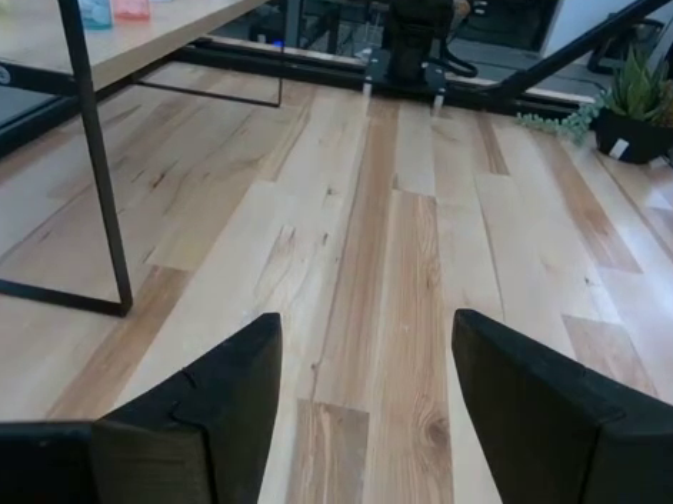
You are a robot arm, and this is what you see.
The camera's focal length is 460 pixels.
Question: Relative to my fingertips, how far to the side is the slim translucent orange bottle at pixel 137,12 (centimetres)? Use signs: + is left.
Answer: 13.0

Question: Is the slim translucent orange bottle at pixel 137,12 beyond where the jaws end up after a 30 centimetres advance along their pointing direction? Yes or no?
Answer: No.

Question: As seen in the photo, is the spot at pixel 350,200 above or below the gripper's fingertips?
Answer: Above.

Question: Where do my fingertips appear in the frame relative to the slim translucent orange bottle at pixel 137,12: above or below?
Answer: Below.

